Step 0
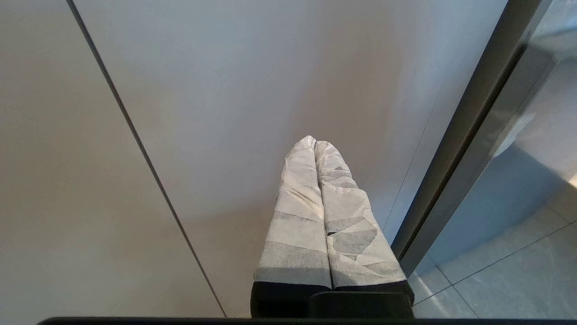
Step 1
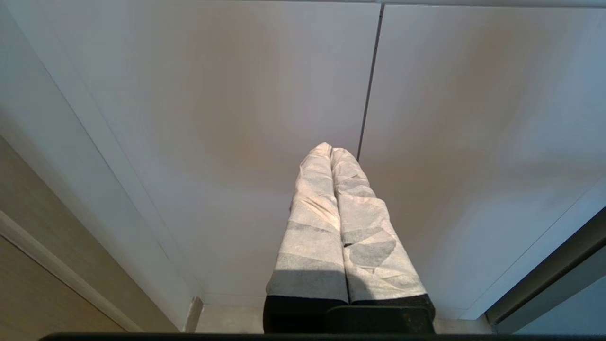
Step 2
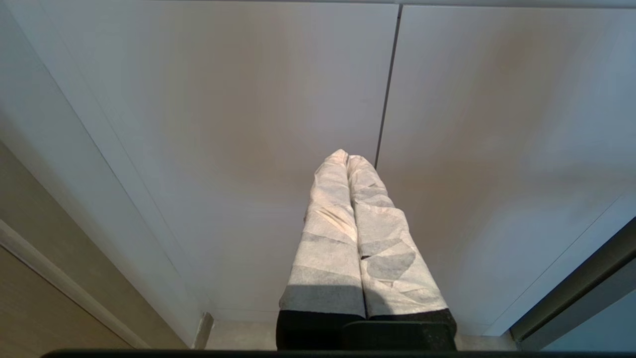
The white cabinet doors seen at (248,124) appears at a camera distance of 19.2 inches.
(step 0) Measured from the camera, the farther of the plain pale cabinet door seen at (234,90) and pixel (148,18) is the plain pale cabinet door seen at (234,90).
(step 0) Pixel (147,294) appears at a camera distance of 17.4 inches.
